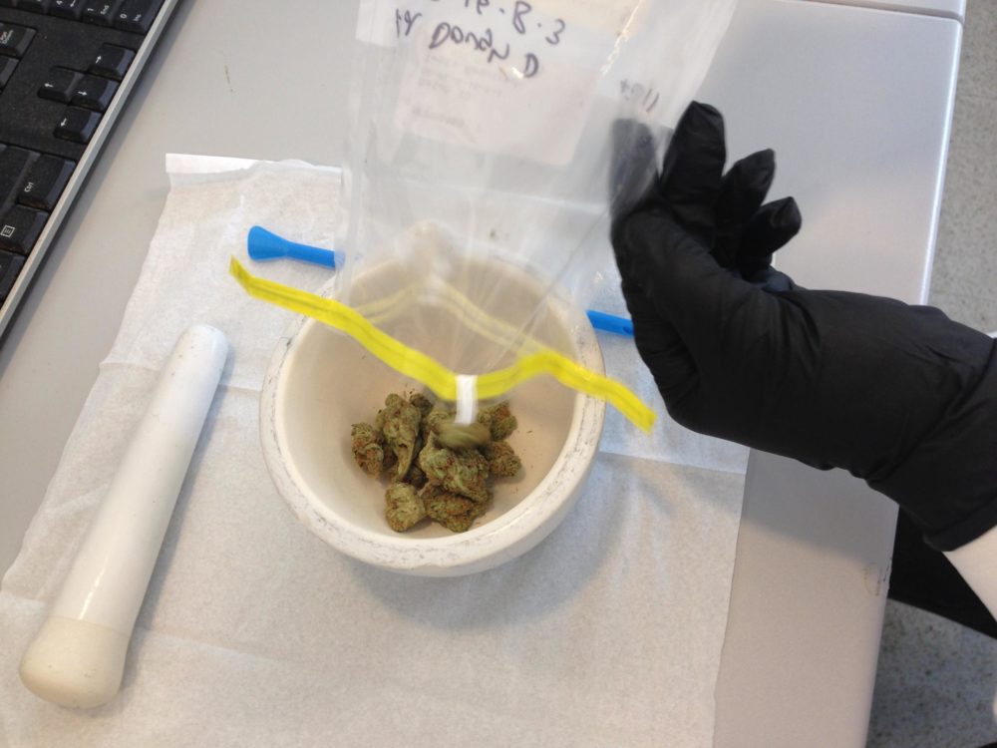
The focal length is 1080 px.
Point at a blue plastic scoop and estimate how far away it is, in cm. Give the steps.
Pixel: (288, 249)
Edges: (246, 240), (342, 261)
Apparent span = √((342 − 246)² + (261 − 240)²) = 98 px
Physical span ≈ 4.4 cm
Distance = focal length × physical span / apparent span = 1080 × 4.4 / 98 = 48.5 cm
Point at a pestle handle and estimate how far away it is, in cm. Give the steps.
Pixel: (126, 535)
Edges: (57, 702), (212, 328)
Apparent span = √((212 − 57)² + (702 − 328)²) = 405 px
Physical span ≈ 15.8 cm
Distance = focal length × physical span / apparent span = 1080 × 15.8 / 405 = 42.1 cm
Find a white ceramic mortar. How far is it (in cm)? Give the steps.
Pixel: (356, 500)
Edges: (263, 443), (595, 452)
Apparent span = √((595 − 263)² + (452 − 443)²) = 332 px
Physical span ≈ 12.1 cm
Distance = focal length × physical span / apparent span = 1080 × 12.1 / 332 = 39.4 cm
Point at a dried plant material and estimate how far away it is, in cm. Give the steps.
Pixel: (435, 460)
Edges: (353, 450), (518, 470)
Apparent span = √((518 − 353)² + (470 − 450)²) = 166 px
Physical span ≈ 6.4 cm
Distance = focal length × physical span / apparent span = 1080 × 6.4 / 166 = 41.6 cm
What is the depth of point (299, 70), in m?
0.521
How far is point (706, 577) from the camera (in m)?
0.418
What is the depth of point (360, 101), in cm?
36.6
